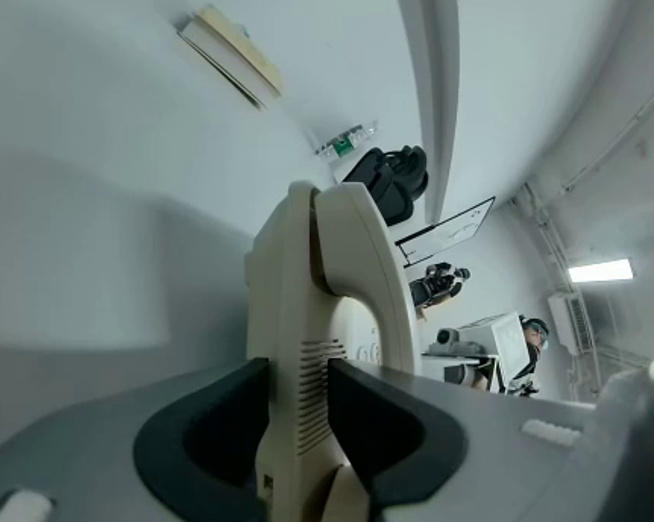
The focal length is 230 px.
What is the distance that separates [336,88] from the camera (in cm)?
81.4

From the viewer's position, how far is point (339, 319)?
11.6cm

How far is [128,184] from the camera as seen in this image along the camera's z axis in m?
0.10

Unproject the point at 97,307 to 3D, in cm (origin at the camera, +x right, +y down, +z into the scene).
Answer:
(-9.9, 2.2, 7.1)

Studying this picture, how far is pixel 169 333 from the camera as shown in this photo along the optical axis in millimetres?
101

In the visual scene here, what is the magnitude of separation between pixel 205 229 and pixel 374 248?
0.12 meters

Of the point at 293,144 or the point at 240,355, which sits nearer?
the point at 240,355

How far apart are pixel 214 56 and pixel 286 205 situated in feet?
1.26

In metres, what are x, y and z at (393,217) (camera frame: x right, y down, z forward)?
(0.343, -0.219, 1.153)

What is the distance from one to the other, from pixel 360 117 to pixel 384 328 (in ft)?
3.85

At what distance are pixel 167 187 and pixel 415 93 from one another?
1276 mm

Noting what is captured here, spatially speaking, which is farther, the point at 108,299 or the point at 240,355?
the point at 240,355

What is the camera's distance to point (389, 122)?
110.8 centimetres

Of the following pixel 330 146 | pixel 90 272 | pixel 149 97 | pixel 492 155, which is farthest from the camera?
pixel 492 155

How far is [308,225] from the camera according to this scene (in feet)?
0.36

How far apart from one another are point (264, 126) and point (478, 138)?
5.154ft

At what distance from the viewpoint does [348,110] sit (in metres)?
0.94

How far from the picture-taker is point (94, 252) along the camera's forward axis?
0.249ft

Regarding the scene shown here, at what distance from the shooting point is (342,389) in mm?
87

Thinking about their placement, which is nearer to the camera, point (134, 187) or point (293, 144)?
point (134, 187)

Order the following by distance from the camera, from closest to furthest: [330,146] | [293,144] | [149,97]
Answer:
[149,97], [293,144], [330,146]

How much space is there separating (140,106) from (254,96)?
310mm

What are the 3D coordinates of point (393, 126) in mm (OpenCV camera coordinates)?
(383, -735, 1149)
